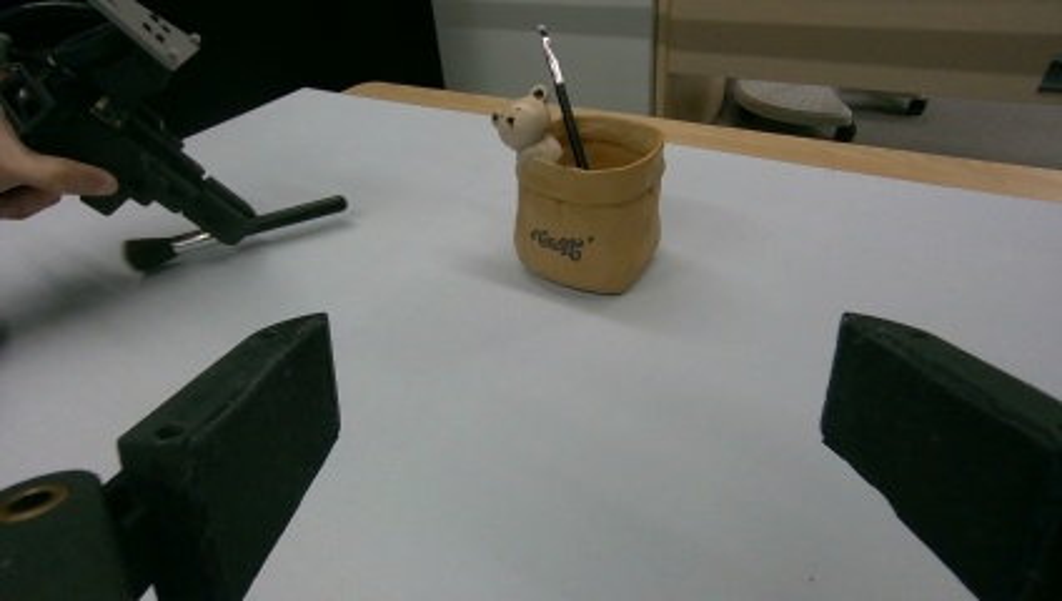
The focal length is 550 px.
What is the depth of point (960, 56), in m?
1.129
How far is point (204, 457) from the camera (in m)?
0.058
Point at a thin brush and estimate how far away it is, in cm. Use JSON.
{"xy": [552, 56], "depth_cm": 31.1}
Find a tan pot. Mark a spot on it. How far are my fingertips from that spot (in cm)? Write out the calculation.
Where the fingertips would meet: at (573, 332), depth ~ 11.2 cm
Tan pot: at (587, 211), depth ~ 27.1 cm
Ahead = object depth - fingertip depth = 27.1 - 11.2 = 15.9 cm
Right of the fingertips ~ 2.0 cm
Down from the fingertips ~ -5.1 cm
Total distance = sqrt(ahead**2 + right**2 + down**2) = sqrt(15.9**2 + 2.0**2 + (-5.1)**2) = 16.8 cm
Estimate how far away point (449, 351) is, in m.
0.282
